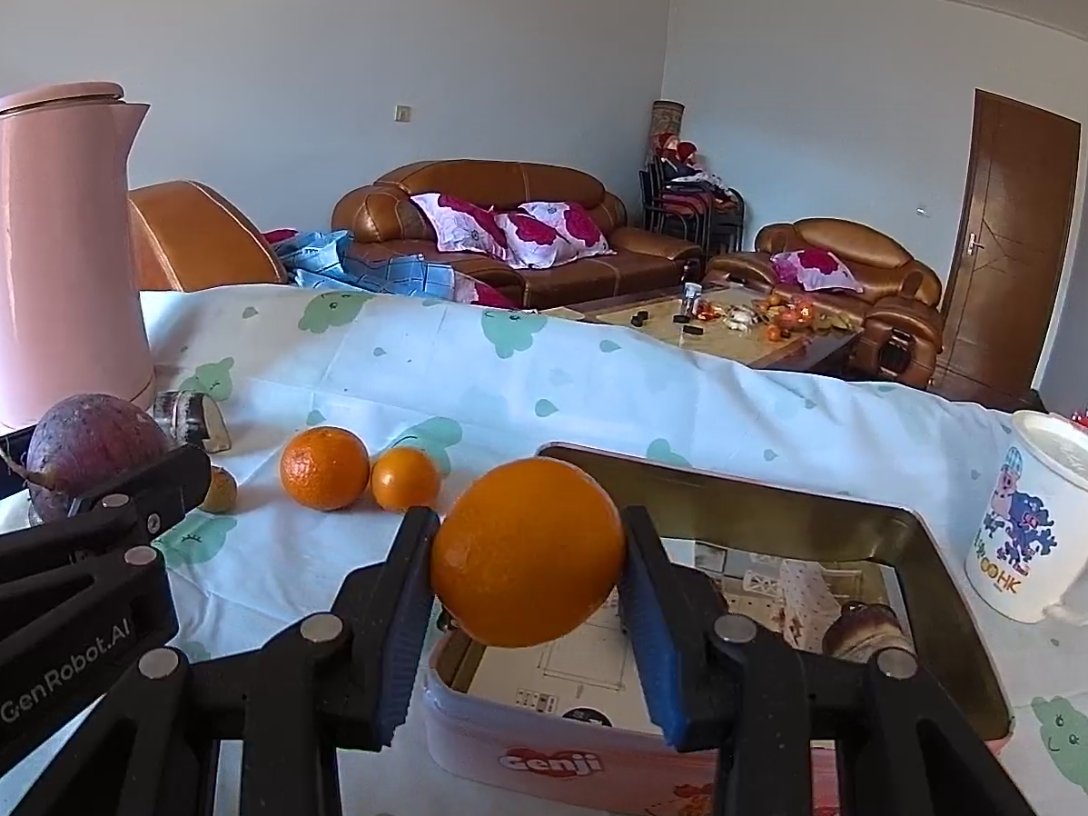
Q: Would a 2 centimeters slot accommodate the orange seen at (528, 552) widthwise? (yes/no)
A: No
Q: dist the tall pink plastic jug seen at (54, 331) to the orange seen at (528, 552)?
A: roughly 0.343 meters
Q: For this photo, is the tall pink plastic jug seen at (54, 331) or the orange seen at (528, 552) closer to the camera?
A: It looks like the orange is nearer.
